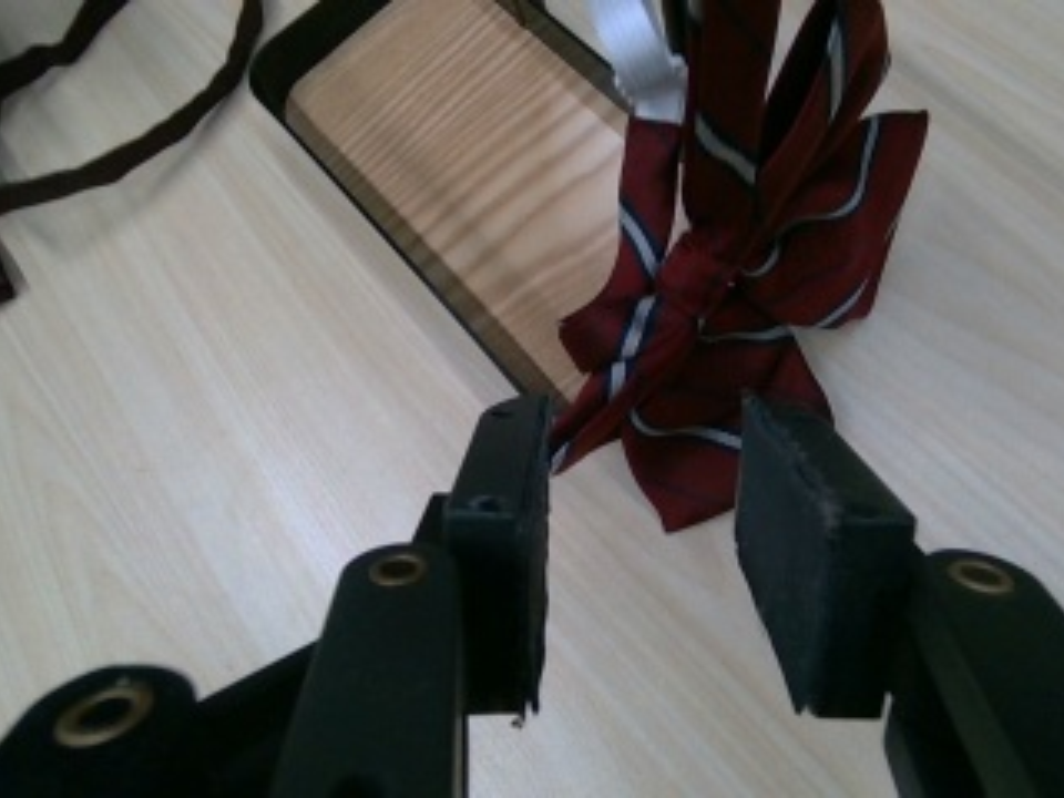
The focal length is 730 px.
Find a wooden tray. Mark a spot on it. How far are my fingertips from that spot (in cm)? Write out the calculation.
Where the fingertips would meet: at (631, 440), depth ≈ 11.2 cm
Wooden tray: at (440, 94), depth ≈ 28.0 cm
Ahead = object depth − fingertip depth = 28.0 − 11.2 = 16.8 cm
Right of the fingertips ≈ -6.1 cm
Down from the fingertips ≈ -12.5 cm
Distance = √(ahead² + right² + down²) = √(16.8² + (-6.1)² + (-12.5)²) = 21.8 cm
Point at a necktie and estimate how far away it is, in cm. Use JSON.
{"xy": [789, 171], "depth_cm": 17.5}
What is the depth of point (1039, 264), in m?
0.233
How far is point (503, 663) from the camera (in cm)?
7.4
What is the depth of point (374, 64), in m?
0.290
